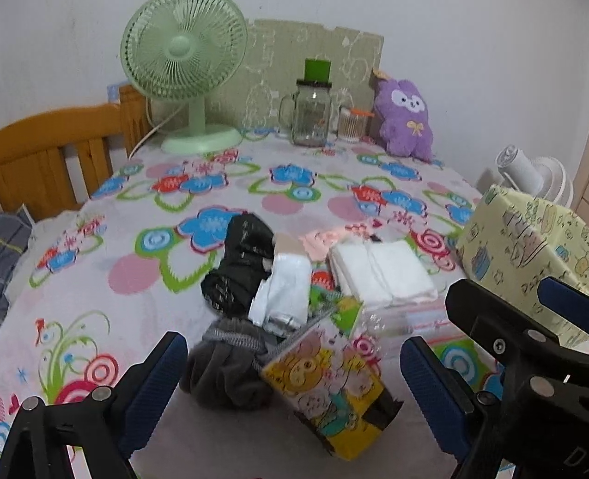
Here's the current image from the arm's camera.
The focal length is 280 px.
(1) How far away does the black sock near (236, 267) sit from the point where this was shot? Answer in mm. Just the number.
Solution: 214
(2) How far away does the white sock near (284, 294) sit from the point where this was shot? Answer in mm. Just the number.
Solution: 185
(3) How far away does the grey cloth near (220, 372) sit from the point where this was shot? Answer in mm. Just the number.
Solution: 141
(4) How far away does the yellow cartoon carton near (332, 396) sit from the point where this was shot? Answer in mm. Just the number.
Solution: 129
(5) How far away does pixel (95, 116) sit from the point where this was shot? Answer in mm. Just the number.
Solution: 530
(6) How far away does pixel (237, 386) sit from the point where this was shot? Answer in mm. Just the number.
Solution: 138
